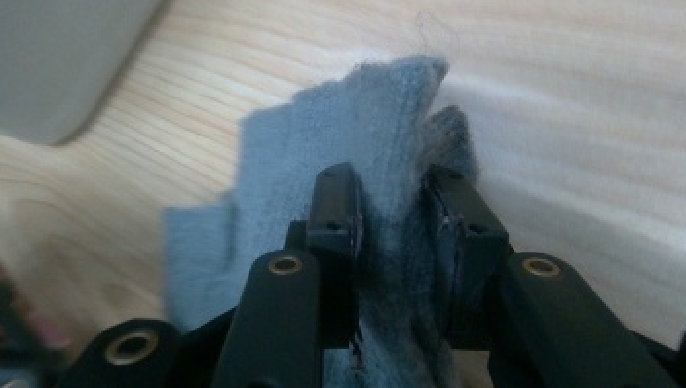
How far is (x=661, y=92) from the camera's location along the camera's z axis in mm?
119

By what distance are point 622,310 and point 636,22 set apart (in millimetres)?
88

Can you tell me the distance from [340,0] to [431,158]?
106 millimetres

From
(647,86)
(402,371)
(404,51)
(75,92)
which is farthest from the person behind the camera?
(75,92)

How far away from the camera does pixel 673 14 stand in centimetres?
12.5

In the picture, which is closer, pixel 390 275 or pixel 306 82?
pixel 390 275

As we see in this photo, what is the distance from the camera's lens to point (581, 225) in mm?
117

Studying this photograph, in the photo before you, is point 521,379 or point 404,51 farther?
point 404,51

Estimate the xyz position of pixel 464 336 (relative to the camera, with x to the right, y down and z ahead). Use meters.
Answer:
(0.023, 0.027, 0.080)

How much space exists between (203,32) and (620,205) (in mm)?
187

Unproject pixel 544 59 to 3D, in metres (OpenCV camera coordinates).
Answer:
(0.066, -0.044, 0.135)

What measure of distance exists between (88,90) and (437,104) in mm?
167

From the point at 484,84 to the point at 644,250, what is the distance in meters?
0.067

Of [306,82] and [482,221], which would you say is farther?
[306,82]

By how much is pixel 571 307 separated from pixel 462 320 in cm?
2.2

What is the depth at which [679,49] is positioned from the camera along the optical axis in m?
0.121

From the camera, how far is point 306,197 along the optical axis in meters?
0.128

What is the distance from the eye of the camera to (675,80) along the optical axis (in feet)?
0.390

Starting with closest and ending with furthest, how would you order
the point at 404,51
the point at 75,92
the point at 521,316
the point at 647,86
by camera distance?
1. the point at 521,316
2. the point at 647,86
3. the point at 404,51
4. the point at 75,92

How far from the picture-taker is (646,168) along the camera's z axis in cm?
11.5

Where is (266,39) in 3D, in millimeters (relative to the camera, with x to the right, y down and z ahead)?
(-34, -68, 186)

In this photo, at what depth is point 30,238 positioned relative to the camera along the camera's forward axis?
202 mm

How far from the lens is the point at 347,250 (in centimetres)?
7.6
